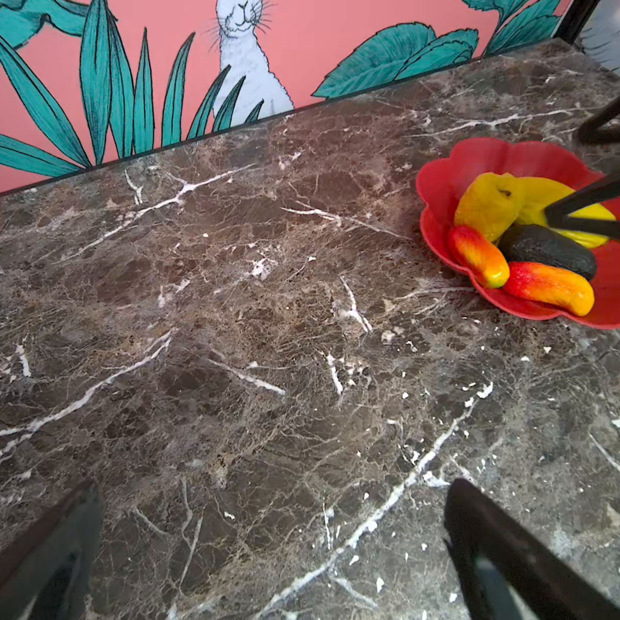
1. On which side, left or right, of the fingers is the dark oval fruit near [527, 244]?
Right
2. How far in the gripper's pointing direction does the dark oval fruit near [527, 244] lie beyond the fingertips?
Around 29.0 centimetres
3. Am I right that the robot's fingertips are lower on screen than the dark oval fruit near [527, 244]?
Yes
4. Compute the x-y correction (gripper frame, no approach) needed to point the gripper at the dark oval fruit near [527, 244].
Right 27.2 centimetres, down 2.8 centimetres
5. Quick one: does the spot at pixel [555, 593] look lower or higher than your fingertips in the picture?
Lower
